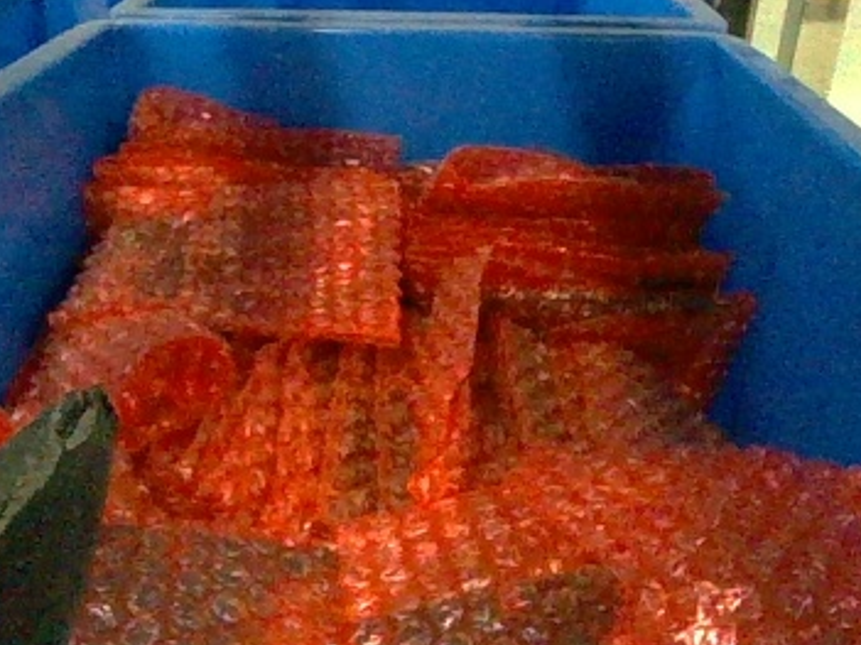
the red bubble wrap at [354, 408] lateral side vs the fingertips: left
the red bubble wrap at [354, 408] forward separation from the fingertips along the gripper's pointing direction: 185 millimeters
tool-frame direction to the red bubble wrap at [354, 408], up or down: down
